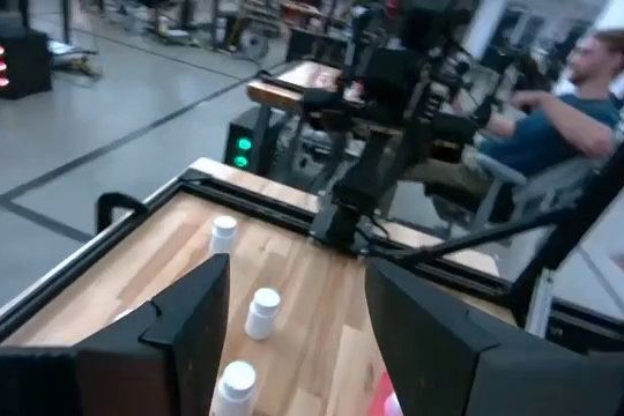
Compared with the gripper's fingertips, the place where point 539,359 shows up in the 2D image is lower.
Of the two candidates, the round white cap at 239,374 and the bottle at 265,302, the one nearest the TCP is the round white cap.
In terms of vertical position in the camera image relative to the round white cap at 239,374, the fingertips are further up.
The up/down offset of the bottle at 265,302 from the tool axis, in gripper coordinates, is 0.240 m down.
